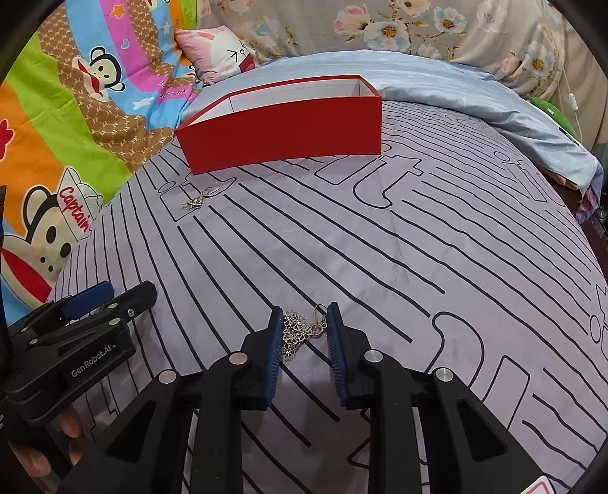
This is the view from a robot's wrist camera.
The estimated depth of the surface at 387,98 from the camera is 36 cm.
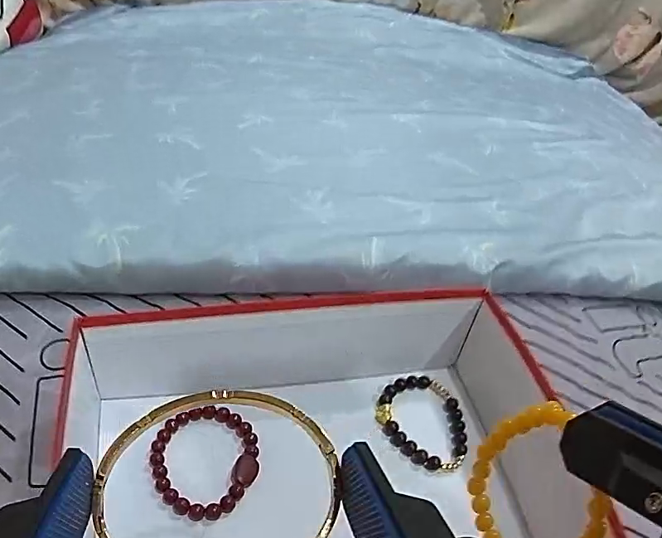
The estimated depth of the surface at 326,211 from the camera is 38 cm.
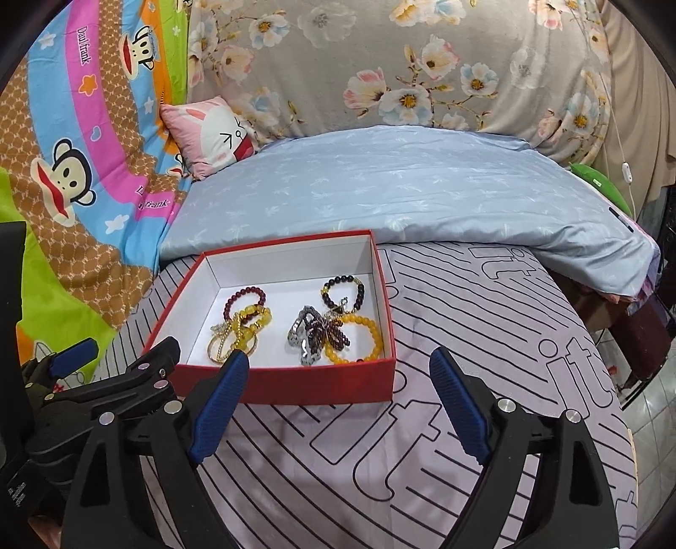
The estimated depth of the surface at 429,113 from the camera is 87 cm.
